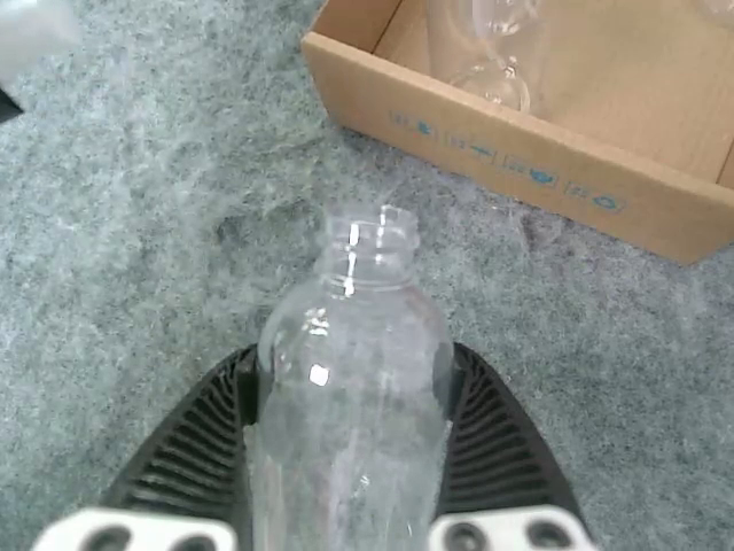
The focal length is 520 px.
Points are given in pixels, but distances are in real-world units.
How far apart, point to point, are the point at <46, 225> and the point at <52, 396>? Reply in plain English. It's about 83 mm.
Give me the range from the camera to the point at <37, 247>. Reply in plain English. Estimated at 253 mm.
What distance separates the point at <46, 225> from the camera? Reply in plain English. Depth: 254 mm.
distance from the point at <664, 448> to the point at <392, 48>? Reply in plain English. Just about 209 mm.
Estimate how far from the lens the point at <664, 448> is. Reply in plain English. 194 mm or so.
